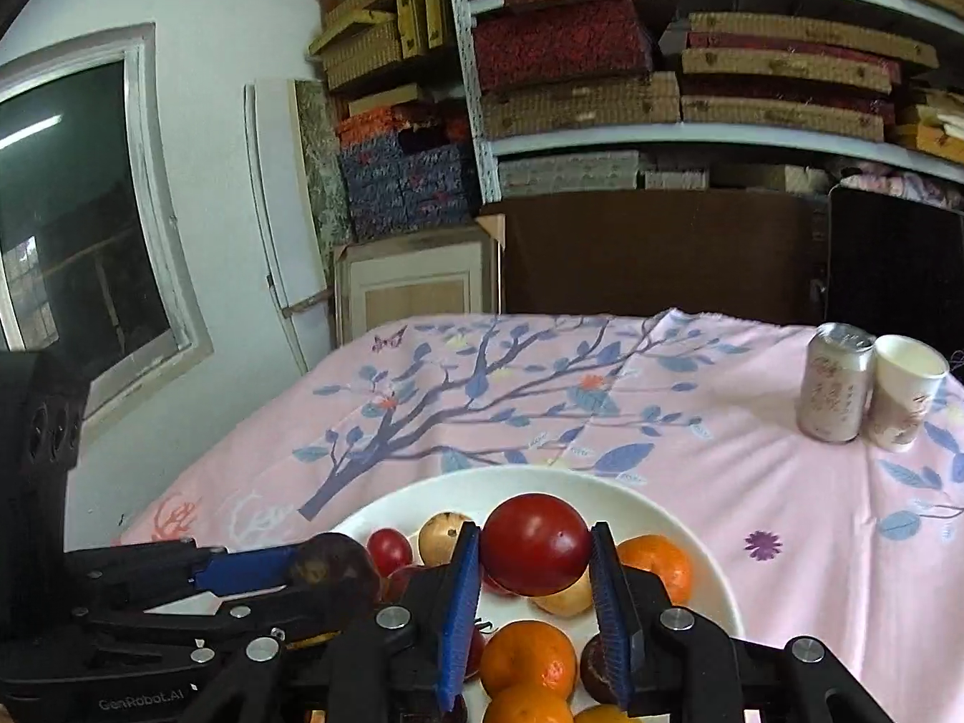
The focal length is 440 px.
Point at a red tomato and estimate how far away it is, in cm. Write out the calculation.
Pixel: (537, 543)
Endpoints: (480, 545), (590, 545)
Size in pixels = 590 - 480 = 110 px
Actual size ~ 2.9 cm
Depth = focal length * actual size / size in pixels = 440 * 2.9 / 110 = 11.6 cm
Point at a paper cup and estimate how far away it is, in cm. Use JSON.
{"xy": [902, 394], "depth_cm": 26.5}
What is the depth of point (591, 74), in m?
0.798
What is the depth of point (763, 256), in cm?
92.3
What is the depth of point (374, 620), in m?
0.076
